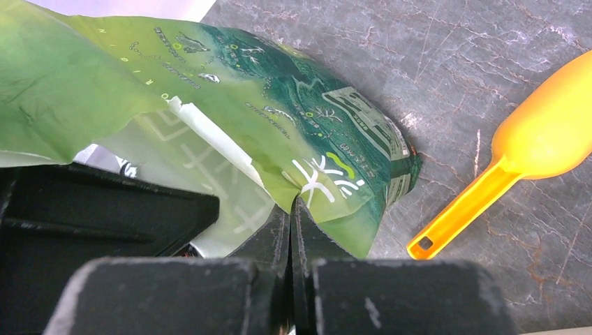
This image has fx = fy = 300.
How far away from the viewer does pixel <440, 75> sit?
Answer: 11.3 inches.
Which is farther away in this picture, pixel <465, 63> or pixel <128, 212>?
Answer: Pixel <465, 63>.
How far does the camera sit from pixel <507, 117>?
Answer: 9.9 inches.
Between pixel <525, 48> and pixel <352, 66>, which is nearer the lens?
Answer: Pixel <525, 48>.
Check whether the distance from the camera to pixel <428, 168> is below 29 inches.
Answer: Yes.
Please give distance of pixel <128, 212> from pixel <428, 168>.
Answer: 10.5 inches.
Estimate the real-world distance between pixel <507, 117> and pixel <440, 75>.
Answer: 2.8 inches.
